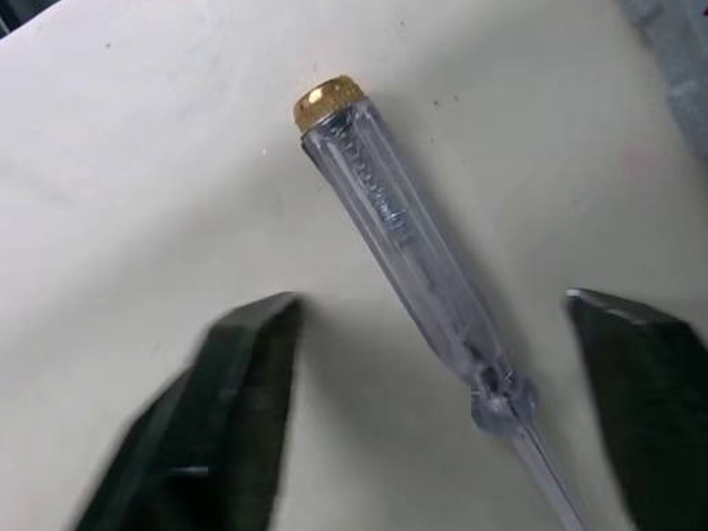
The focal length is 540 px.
<question>Is the camera closer to the point at (678, 379) than to the point at (226, 267)?
Options: Yes | No</question>
<answer>Yes</answer>
<question>What's the camera's distance to the point at (59, 15)?
Options: 16.3 centimeters | 6.3 centimeters | 26.1 centimeters | 10.2 centimeters</question>
<answer>10.2 centimeters</answer>
<question>From this vantage point, how far off is the point at (10, 55)?
Options: 3.6 centimeters | 6.1 centimeters | 10.3 centimeters</question>
<answer>10.3 centimeters</answer>
<question>Estimate depth: the point at (299, 372).
Options: 5.9 centimeters | 10.4 centimeters</question>
<answer>10.4 centimeters</answer>
<question>At what distance from the camera does the point at (278, 159) appear?
Options: 38.3 centimeters | 24.7 centimeters | 15.9 centimeters | 10.2 centimeters</question>
<answer>10.2 centimeters</answer>
